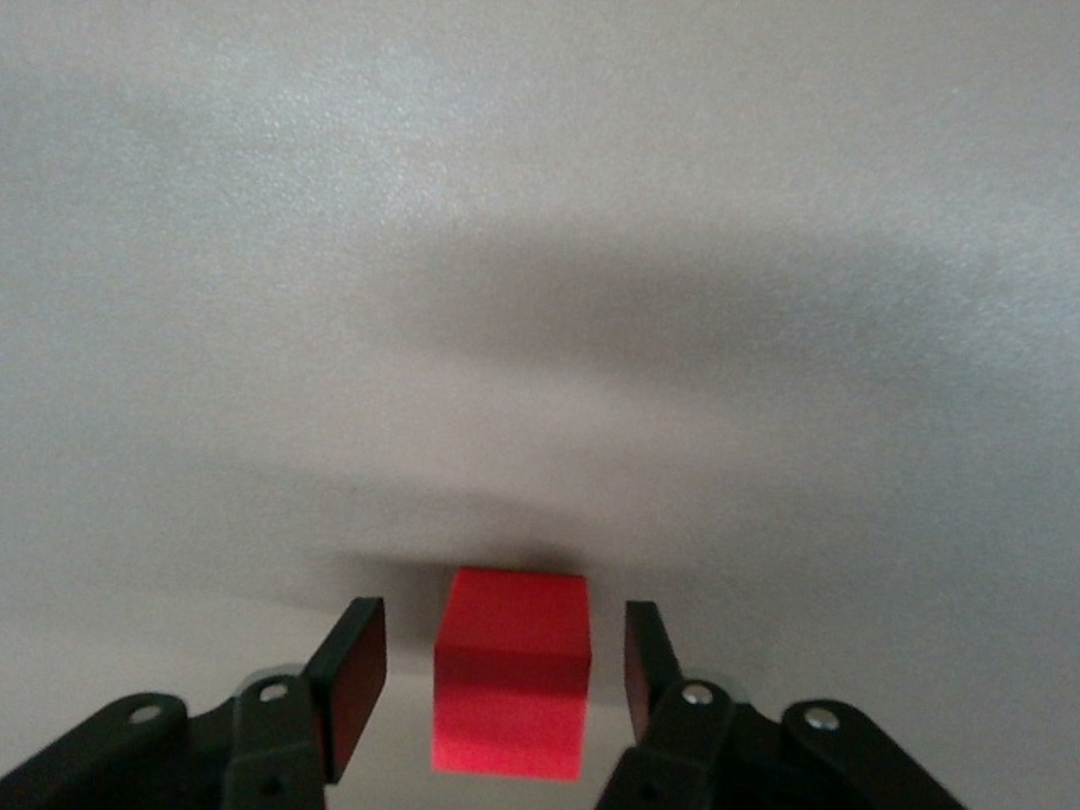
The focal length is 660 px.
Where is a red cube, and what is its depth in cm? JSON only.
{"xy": [512, 648], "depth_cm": 13.9}
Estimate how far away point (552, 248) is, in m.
0.142
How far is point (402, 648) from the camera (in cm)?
17.1
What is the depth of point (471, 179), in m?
0.139
